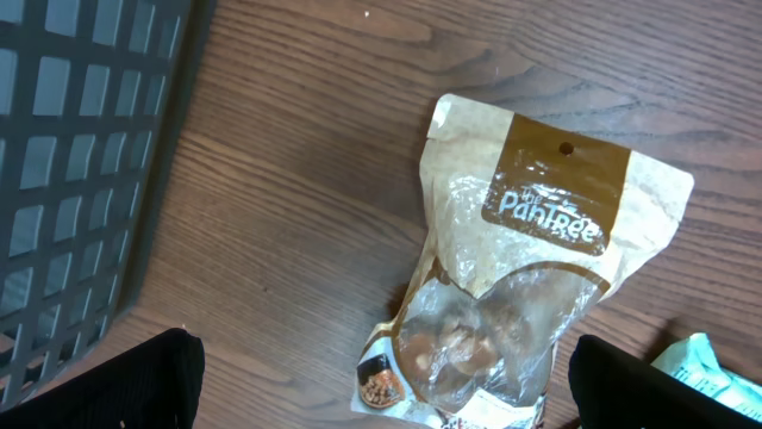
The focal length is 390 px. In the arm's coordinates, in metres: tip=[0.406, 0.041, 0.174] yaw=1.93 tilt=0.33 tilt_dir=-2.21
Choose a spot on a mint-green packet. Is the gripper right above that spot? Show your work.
Mint-green packet: at (686, 361)
Where the gripper would land: (427, 226)
Gap right in the picture: about 0.154 m
Gap up in the picture: about -0.073 m
Picture right, in the arm's axes = (cos(yaw), sin(yaw)) = (cos(1.93), sin(1.93)) = (-0.352, 0.936)
Picture up, in the arm's axes = (-sin(yaw), cos(yaw)) = (-0.936, -0.352)
Move = gap right * picture right + gap up * picture up = 0.154 * (-0.352, 0.936) + (-0.073) * (-0.936, -0.352) = (0.014, 0.170) m
New position = tip + move = (0.406, 0.041) + (0.014, 0.170) = (0.420, 0.211) m
Distance to move = sqrt(0.014^2 + 0.170^2) = 0.171 m
Lined up (within 0.02 m)? 0.171 >= 0.02, so no
